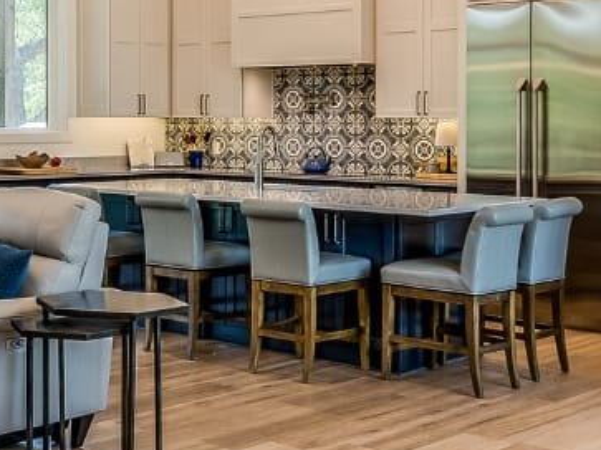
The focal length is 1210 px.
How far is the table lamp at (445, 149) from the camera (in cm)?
828.9
